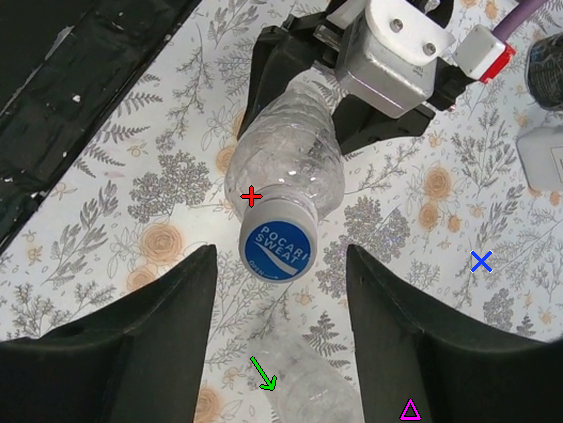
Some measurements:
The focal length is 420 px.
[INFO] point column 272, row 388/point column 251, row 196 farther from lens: point column 272, row 388
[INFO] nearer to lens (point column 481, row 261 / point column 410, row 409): point column 410, row 409
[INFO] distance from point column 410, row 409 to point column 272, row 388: 33.6 cm
